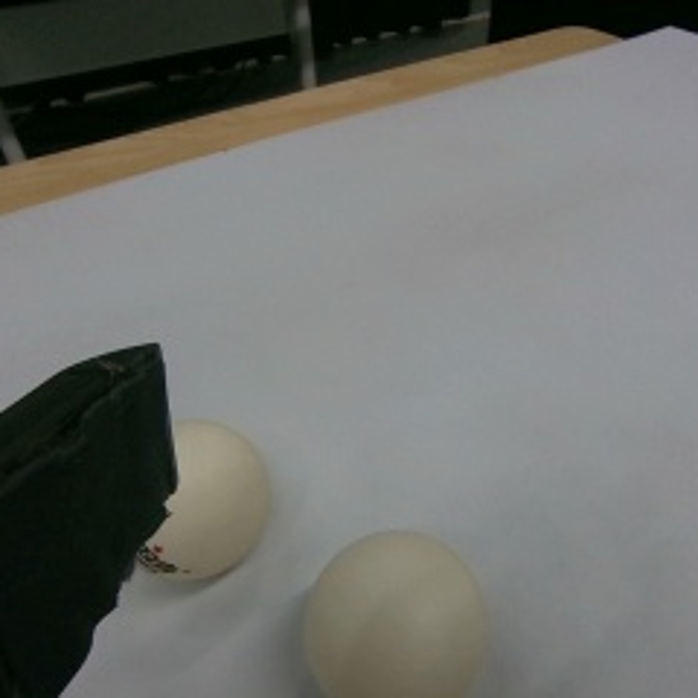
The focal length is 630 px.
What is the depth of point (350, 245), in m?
0.282
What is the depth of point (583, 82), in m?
0.432
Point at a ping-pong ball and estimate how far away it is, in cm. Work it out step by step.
Position in the image: (207, 533)
Edge pixels: (191, 581), (230, 432)
Size in the image = √((230 − 191)² + (581 − 432)²) = 154 px
Physical size ≈ 3.6 cm
Depth = focal length × physical size ÷ size in the image = 630 × 3.6 ÷ 154 = 14.7 cm
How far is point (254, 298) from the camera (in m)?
0.253
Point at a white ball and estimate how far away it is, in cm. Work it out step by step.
Position in the image: (396, 618)
Edge pixels: (306, 615), (484, 615)
Size in the image = 484 − 306 = 178 px
Physical size ≈ 3.7 cm
Depth = focal length × physical size ÷ size in the image = 630 × 3.7 ÷ 178 = 13.1 cm
